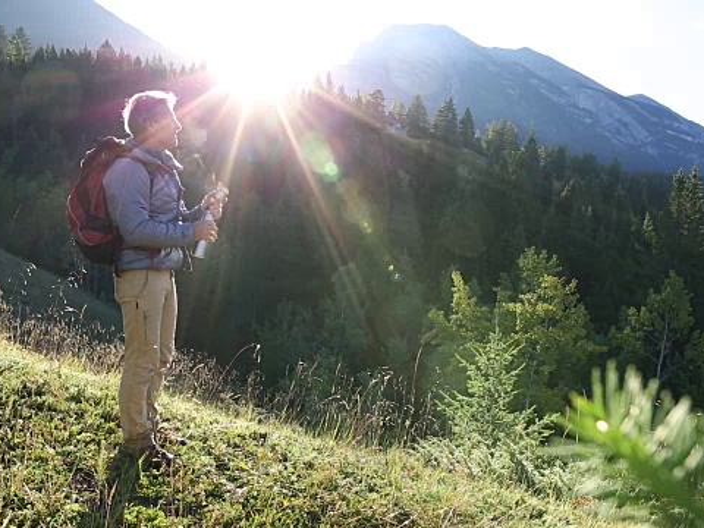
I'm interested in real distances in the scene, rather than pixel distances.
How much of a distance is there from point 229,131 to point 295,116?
25.7 ft

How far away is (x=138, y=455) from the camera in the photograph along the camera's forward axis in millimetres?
3845

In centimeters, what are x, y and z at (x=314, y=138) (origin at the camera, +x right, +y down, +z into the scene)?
(-426, -1446, 6931)

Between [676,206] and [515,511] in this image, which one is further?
[676,206]

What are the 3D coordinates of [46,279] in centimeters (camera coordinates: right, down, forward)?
(-1510, 76, 3045)

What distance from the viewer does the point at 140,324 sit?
3.75 meters

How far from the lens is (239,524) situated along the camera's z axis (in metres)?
3.39

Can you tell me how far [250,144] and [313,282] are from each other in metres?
23.6

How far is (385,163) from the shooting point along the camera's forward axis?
212 ft

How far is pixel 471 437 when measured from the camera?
746 cm

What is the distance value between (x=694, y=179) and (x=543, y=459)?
49363 mm

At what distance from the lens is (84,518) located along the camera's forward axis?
3168mm

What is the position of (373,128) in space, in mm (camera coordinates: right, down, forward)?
(2605, -16340, 72023)

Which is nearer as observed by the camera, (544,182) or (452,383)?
(452,383)

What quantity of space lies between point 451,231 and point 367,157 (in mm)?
18824

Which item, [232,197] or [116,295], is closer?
[116,295]

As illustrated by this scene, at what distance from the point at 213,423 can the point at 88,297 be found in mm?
31700

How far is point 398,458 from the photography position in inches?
189

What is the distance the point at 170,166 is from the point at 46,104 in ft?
249

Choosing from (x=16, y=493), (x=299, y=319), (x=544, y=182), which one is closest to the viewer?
(x=16, y=493)

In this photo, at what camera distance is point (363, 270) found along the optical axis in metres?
42.2

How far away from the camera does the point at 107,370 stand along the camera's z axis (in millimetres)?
6667

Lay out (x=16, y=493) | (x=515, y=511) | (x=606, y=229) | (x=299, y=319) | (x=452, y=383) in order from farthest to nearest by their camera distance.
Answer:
(x=606, y=229) > (x=299, y=319) > (x=452, y=383) > (x=515, y=511) > (x=16, y=493)
